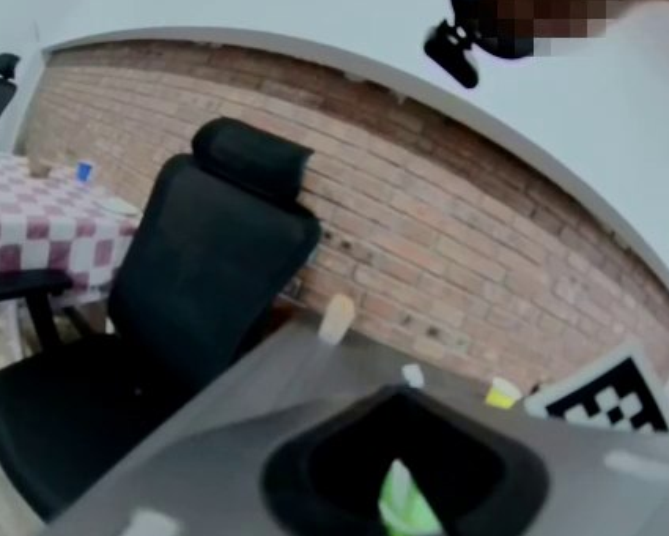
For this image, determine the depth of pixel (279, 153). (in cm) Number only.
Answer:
53.1
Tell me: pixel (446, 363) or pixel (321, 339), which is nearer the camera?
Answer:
pixel (321, 339)
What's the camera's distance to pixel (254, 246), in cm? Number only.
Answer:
54.3
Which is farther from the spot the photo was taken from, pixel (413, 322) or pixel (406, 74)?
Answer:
pixel (413, 322)
